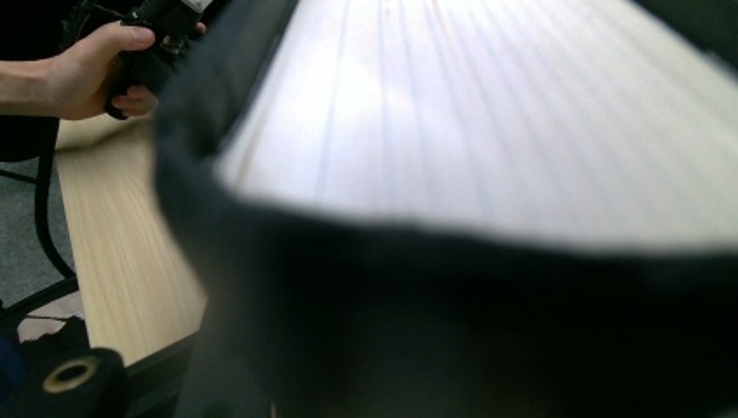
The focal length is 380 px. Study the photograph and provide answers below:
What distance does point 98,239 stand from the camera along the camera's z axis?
30.3cm

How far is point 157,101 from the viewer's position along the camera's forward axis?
36.2 cm

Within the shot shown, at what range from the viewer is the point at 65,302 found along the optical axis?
347 millimetres

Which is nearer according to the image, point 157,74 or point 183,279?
point 183,279

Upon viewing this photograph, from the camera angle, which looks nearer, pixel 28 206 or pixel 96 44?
pixel 96 44

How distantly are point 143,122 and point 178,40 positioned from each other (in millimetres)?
123

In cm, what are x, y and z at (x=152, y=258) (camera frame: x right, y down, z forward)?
(-16.3, 3.8, 28.4)

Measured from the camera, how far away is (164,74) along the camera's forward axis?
1.102ft

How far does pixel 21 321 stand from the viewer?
0.33m

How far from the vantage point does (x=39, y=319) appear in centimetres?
32.8

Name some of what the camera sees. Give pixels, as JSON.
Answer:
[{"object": "pale pages", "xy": [486, 112]}]

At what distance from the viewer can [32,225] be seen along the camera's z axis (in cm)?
131.5

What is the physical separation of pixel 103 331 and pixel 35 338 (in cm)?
11.9

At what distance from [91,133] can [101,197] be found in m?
0.12

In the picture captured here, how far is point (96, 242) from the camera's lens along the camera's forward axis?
300 mm

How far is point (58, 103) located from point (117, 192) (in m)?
0.10

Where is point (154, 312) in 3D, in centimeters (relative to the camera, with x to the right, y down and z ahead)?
(-14.4, 7.0, 25.3)

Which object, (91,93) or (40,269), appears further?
(40,269)
